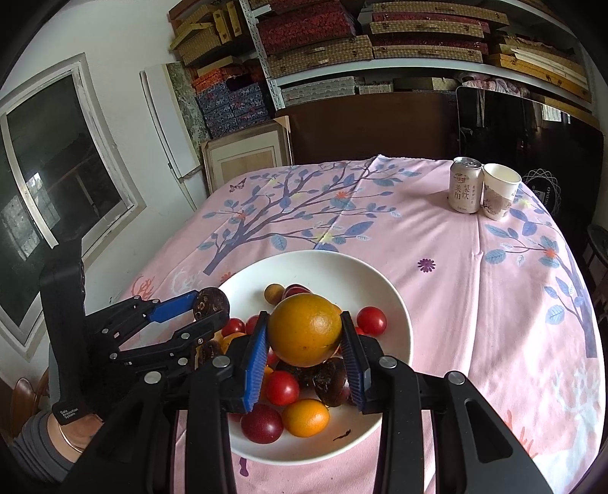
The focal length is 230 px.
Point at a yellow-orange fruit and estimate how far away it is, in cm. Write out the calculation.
Pixel: (305, 330)
Edge pixels: (269, 316), (339, 343)
Size in the image = √((339 − 269)² + (343 − 316)²) = 75 px
Real size ≈ 3.4 cm
Distance = focal length × real size ÷ size in the image = 230 × 3.4 ÷ 75 = 10.4 cm
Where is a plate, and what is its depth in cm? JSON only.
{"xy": [342, 274], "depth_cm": 28.9}
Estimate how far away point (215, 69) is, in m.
1.07
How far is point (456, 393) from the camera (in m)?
0.06
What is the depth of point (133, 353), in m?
0.12
